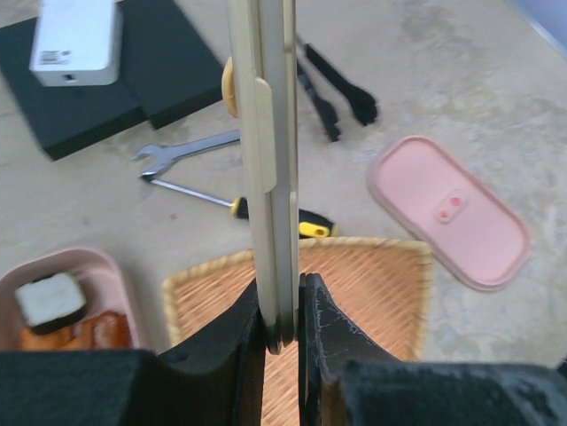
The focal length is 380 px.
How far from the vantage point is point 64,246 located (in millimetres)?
364

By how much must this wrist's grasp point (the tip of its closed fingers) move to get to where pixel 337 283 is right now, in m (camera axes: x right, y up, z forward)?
(0.046, -0.038, 0.195)

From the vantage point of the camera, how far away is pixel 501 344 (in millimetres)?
352

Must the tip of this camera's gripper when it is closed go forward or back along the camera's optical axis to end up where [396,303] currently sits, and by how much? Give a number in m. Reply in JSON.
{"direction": "forward", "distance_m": 0.178}

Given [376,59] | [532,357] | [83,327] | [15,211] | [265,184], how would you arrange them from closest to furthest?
[265,184]
[83,327]
[532,357]
[15,211]
[376,59]

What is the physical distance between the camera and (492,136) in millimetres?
443

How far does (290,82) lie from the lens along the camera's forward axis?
0.256 ft

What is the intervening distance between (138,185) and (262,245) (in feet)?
1.078

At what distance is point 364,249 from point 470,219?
0.144 meters

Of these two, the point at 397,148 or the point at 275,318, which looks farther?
the point at 397,148

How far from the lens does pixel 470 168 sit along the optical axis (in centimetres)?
42.4

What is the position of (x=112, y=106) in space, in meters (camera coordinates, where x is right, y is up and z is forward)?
(-0.170, 0.107, 0.394)

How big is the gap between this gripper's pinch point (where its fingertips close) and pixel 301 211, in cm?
21.9

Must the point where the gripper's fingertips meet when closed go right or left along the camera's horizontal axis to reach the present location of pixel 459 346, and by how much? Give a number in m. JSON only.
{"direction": "right", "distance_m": 0.165}

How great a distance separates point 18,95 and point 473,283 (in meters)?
0.489

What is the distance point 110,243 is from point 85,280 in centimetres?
3.9

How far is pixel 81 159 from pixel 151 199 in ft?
0.279

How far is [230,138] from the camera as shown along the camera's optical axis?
0.415 metres

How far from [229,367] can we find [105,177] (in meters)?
0.369

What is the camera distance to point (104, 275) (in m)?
0.352

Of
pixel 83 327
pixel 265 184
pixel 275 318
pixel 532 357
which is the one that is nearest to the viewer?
pixel 265 184

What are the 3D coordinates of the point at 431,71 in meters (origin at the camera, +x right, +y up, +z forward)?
(0.189, 0.181, 0.475)

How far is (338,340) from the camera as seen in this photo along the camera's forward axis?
0.272 feet

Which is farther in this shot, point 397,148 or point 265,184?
point 397,148

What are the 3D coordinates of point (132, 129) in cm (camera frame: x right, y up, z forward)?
(-15.9, 8.8, 41.4)

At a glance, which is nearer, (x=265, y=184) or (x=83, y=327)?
(x=265, y=184)

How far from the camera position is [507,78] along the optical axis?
18.88 inches
